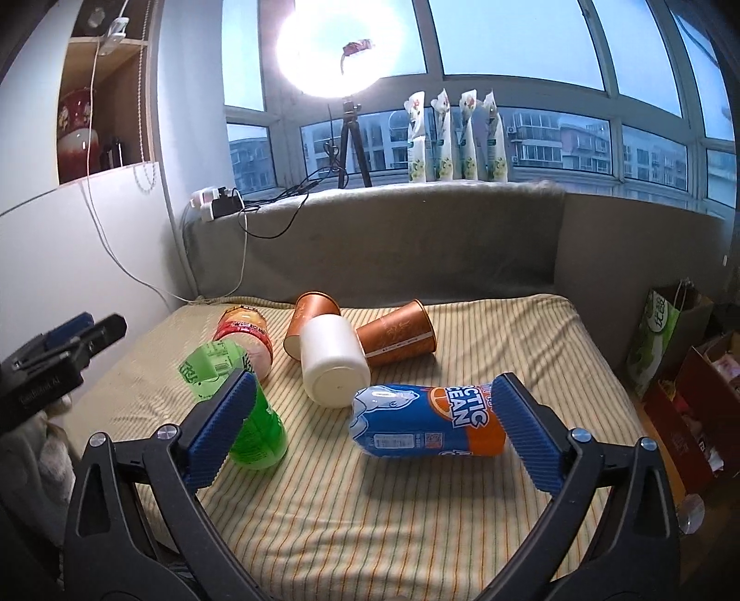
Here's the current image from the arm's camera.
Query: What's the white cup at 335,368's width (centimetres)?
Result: 6.5 cm
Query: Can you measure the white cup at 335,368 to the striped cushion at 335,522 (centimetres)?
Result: 14.4 cm
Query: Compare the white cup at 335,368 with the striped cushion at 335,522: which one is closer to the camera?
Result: the striped cushion
